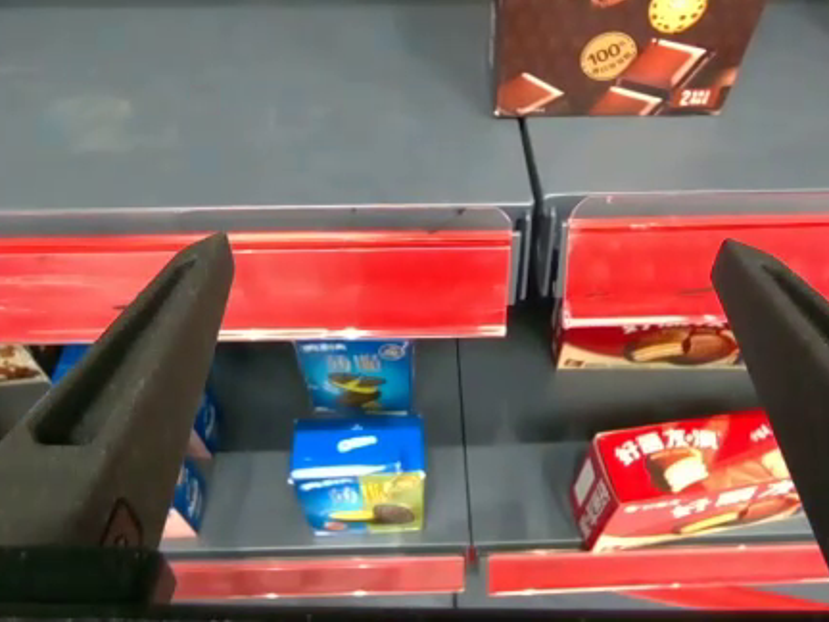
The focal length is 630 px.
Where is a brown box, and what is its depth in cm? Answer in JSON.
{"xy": [630, 6], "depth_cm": 21.1}
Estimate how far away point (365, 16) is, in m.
0.29
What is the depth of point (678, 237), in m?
0.22
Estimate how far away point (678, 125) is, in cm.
24.2
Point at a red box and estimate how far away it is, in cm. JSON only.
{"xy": [680, 478], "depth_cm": 47.8}
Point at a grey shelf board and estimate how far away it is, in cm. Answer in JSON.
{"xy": [202, 71], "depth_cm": 26.6}
